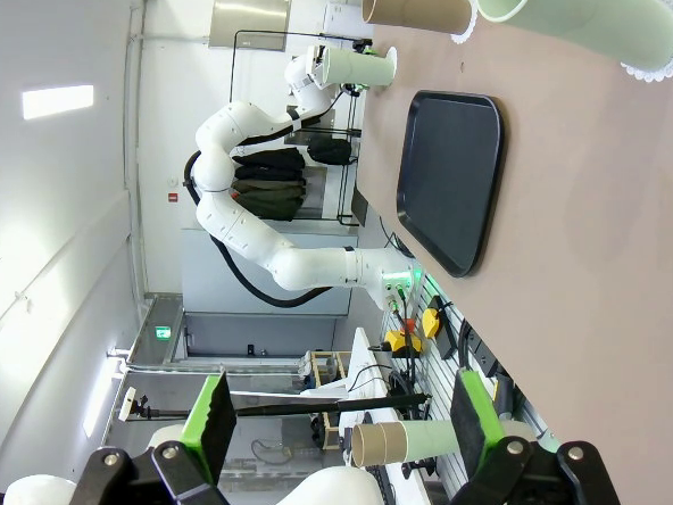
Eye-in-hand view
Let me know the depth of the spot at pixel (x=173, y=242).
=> ~4412 mm.
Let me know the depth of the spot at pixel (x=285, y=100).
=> ~4049 mm.
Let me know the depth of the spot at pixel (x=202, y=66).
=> ~3726 mm.
